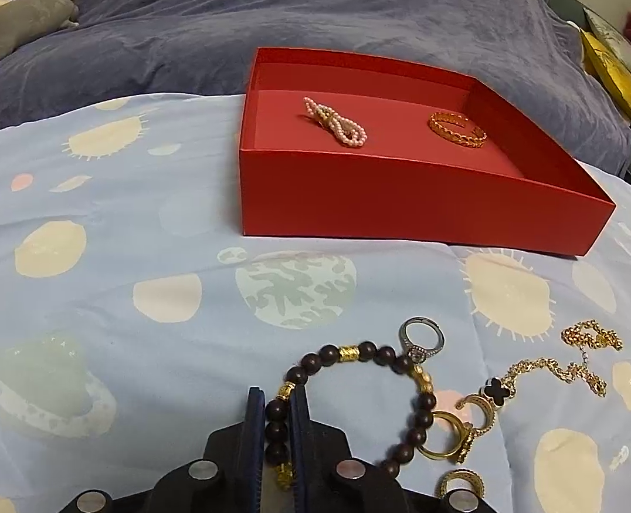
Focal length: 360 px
The point at <425, 96> — depth?
A) 0.366 m
B) 0.671 m
C) 1.232 m
A
The point at <518, 304> and the point at <577, 175>: which one is nearer to the camera?
A) the point at <518, 304>
B) the point at <577, 175>
A
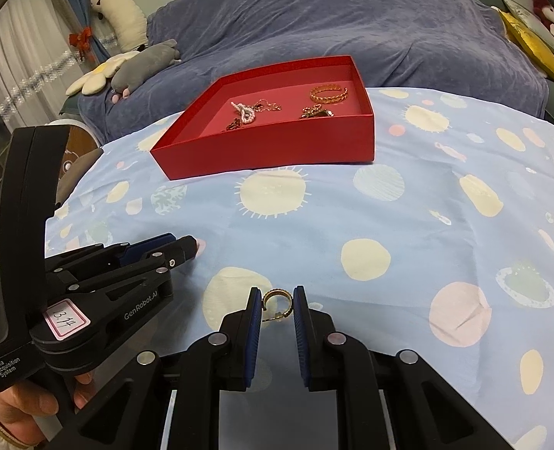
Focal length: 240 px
The point at <86, 143> — depth?
A) 0.897 m
B) 1.874 m
A
The point at <412, 226> and the point at <140, 322>: which one is nearer to the camera?
A) the point at <140, 322>
B) the point at <412, 226>
A
